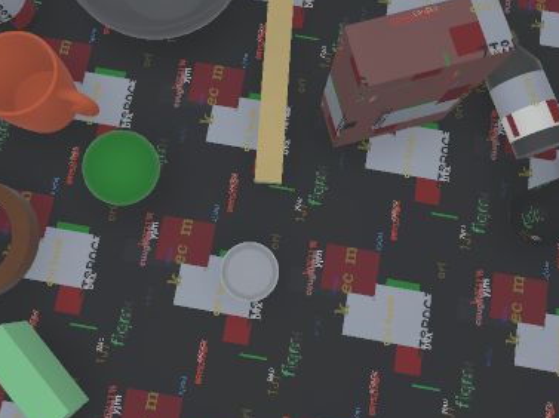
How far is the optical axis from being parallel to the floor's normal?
8°

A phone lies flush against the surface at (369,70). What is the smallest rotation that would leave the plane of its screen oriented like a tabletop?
0°

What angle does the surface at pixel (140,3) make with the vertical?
89°

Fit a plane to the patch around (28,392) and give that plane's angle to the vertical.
90°

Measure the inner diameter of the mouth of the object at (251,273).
0.05 m

